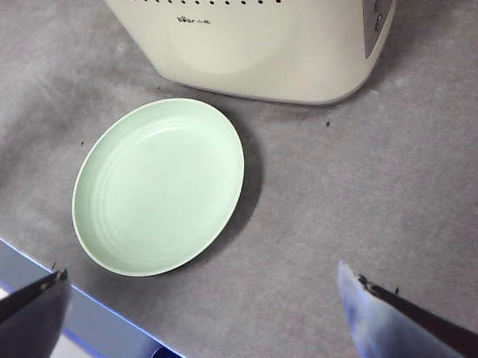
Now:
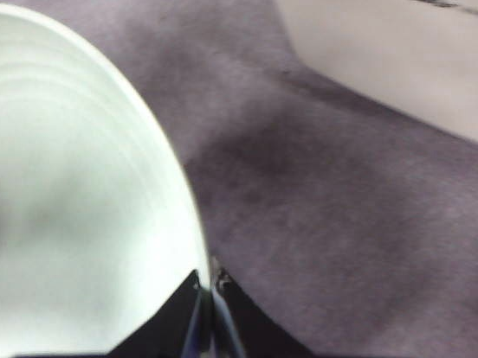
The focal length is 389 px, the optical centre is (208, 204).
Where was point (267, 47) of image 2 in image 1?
[145, 75]
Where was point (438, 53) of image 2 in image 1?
[207, 47]
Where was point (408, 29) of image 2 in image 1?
[189, 38]
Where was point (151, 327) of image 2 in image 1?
on the gripper
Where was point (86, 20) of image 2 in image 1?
[24, 82]
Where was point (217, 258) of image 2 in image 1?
hidden
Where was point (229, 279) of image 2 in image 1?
on the gripper
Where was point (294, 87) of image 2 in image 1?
[164, 94]
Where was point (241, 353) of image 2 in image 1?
on the gripper
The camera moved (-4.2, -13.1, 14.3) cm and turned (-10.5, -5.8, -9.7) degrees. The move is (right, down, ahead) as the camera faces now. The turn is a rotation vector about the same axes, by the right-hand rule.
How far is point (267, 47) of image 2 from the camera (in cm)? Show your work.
Same point in image 1: (145, 75)
Lens distortion: small
Without the rotation = (145, 75) rotated by (10.5, 5.8, 9.7) degrees = (212, -15)
Shift in y = -15 - 47 = -62 px
Pixels from centre = -15 - 204 = -219 px
Depth = (focal length × move down - pixels from centre × move ahead) / shift = (389 × (-13.1) - (-219) × 14.3) / (-62) = (-5095.9 - (-3131.7)) / (-62) = -1964.2 / (-62) = 31.7 cm
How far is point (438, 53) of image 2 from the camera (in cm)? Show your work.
Same point in image 1: (207, 47)
Lens distortion: small
Without the rotation = (207, 47) rotated by (10.5, 5.8, 9.7) degrees = (284, -39)
Shift in x = 284 - 438 = -154 px
Pixels from centre = 284 - 208 = 76 px
Depth = (focal length × move right - pixels from centre × move ahead) / shift = (389 × (-4.2) - 76 × 14.3) / (-154) = (-1633.8 - 1086.8) / (-154) = -2720.6 / (-154) = 17.7 cm
